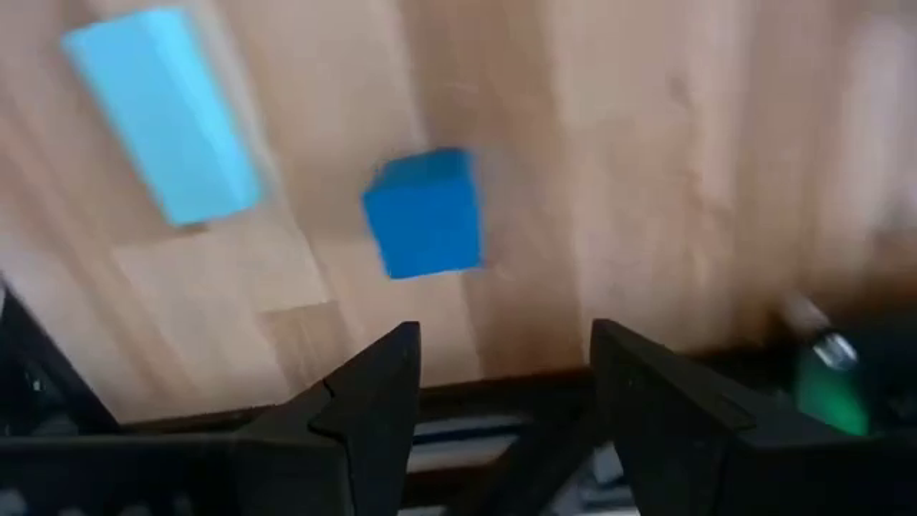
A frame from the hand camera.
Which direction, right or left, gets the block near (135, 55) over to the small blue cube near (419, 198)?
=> right
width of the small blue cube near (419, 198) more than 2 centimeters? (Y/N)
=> Y
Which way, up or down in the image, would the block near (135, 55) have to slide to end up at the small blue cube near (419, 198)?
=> down
